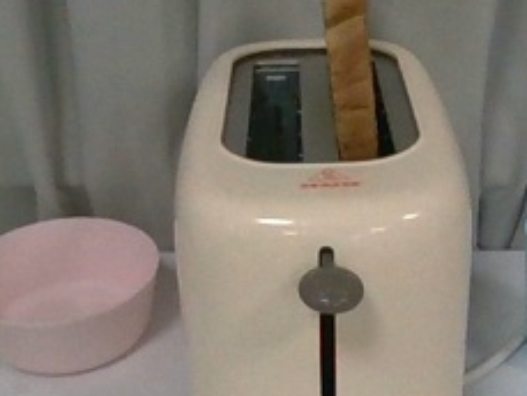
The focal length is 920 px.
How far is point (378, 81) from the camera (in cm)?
48.5
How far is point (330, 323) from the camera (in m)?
0.367
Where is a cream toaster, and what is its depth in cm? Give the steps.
Position in the image: (323, 268)
Edges: (178, 271), (468, 271)
Size in the image = 468 - 178 = 290 px
Real size: about 12.2 cm
Depth = focal length * real size / size in the image = 920 * 12.2 / 290 = 38.7 cm
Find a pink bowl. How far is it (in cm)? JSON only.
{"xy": [56, 291], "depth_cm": 59.5}
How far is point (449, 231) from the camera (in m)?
0.370
